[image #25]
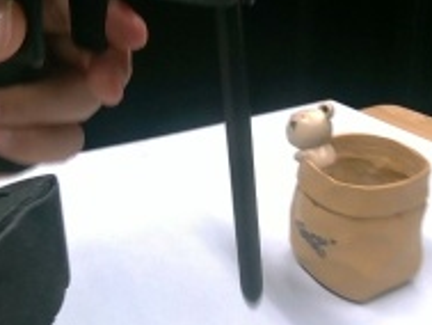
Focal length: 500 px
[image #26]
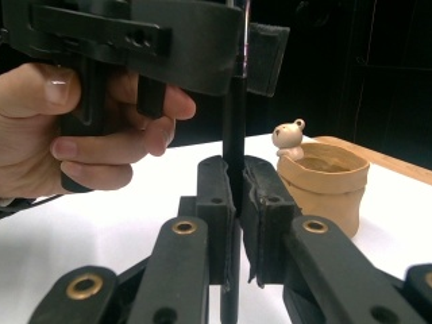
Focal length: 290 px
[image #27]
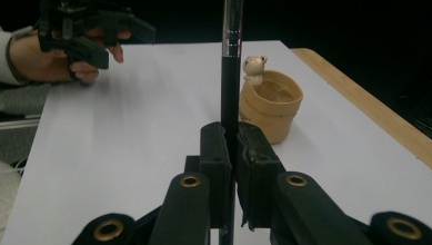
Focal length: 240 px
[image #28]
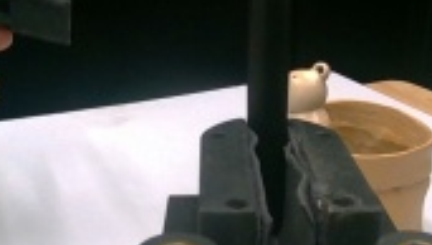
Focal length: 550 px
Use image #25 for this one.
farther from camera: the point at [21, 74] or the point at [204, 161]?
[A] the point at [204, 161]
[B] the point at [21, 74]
[A]
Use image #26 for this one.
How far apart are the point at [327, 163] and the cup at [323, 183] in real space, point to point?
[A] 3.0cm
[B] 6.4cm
[B]
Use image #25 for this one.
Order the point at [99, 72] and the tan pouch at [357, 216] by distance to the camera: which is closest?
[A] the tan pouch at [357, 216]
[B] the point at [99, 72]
[B]
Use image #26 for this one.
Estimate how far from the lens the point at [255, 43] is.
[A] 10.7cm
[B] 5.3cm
[A]
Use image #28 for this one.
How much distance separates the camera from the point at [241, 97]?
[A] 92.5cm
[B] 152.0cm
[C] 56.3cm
[C]
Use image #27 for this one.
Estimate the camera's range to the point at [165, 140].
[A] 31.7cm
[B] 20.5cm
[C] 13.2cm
[A]
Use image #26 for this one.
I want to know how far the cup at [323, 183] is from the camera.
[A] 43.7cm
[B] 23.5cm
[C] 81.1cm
[B]
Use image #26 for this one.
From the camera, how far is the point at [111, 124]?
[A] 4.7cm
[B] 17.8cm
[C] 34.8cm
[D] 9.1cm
[B]
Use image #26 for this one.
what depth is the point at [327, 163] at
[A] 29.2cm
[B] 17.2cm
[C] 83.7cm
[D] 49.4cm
[A]
